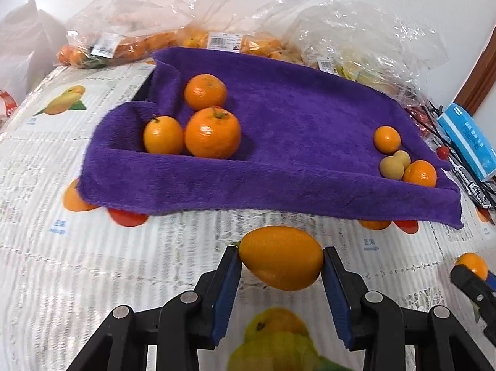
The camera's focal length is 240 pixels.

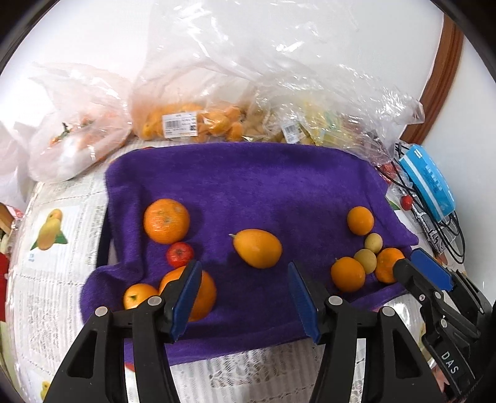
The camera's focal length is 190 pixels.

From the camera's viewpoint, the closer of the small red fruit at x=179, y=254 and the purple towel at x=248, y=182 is the small red fruit.
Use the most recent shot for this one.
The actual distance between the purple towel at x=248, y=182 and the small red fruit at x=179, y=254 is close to 12.0 centimeters.
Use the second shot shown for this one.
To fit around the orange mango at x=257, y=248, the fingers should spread 3.7 centimeters.
